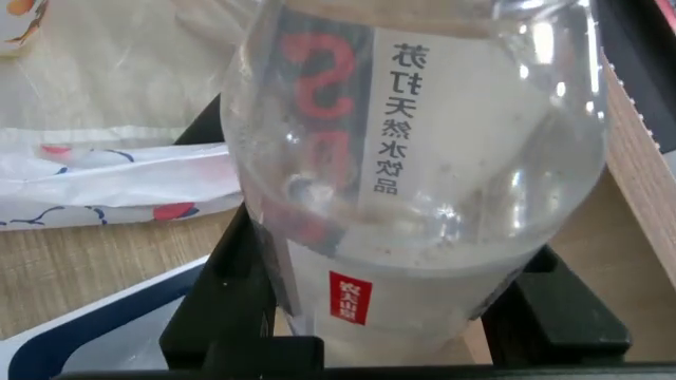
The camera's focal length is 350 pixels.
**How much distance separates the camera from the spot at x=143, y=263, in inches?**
8.4 inches

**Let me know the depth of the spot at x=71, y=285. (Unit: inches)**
7.3 inches

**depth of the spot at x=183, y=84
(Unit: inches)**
11.1 inches

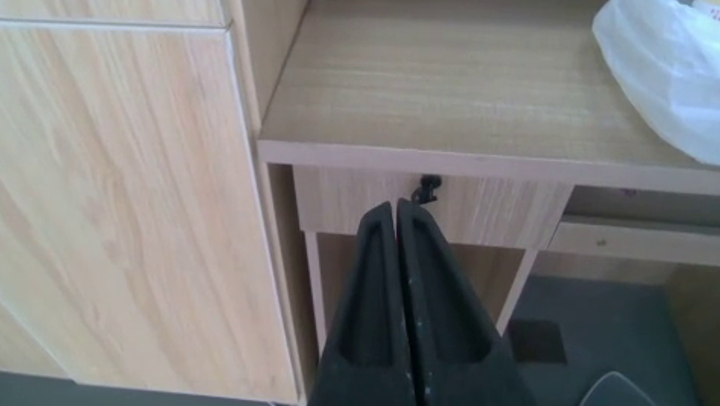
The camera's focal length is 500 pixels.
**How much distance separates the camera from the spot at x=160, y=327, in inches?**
28.1 inches

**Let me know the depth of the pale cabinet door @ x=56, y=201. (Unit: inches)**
21.4 inches

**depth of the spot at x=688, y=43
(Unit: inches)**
17.0 inches

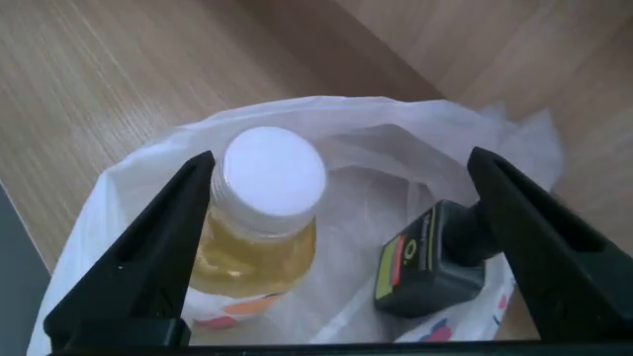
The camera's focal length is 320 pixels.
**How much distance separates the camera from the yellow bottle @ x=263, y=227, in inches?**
5.5 inches

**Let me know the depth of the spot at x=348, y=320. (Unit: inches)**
10.0 inches

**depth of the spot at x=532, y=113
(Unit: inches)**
14.4 inches

